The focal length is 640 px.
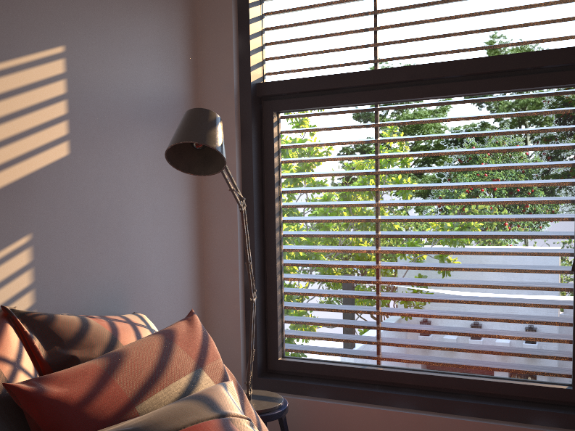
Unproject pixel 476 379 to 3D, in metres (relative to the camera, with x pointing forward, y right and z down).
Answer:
(2.69, 0.79, 0.69)

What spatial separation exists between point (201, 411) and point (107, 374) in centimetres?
30

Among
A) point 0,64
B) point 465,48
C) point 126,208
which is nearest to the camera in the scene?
point 0,64

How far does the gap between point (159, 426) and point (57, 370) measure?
19.3 inches

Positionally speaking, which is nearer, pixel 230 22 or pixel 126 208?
pixel 126 208

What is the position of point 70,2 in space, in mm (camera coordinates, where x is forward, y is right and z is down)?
(2267, -763, -747)

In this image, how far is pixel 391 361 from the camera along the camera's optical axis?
2880 mm

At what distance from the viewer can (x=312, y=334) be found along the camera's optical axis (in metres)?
3.03

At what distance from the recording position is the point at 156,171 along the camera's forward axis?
8.93 feet

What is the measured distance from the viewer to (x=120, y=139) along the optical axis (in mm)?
2503

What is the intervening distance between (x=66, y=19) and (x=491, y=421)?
2209mm

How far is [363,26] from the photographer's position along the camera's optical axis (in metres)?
2.89

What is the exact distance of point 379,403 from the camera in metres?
2.78

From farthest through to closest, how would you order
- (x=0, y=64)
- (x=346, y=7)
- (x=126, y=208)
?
(x=346, y=7)
(x=126, y=208)
(x=0, y=64)

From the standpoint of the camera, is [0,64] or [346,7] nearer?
[0,64]

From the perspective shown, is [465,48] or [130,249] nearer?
[130,249]

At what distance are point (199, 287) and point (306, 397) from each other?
2.33 feet

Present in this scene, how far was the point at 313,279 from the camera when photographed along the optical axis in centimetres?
302

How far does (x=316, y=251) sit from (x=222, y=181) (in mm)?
547

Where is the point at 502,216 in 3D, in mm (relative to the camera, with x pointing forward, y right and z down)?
(2674, 875, 6)

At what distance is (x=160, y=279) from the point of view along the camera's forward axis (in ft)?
8.96

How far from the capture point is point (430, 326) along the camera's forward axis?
9.20ft

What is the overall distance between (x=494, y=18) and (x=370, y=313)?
4.37 ft
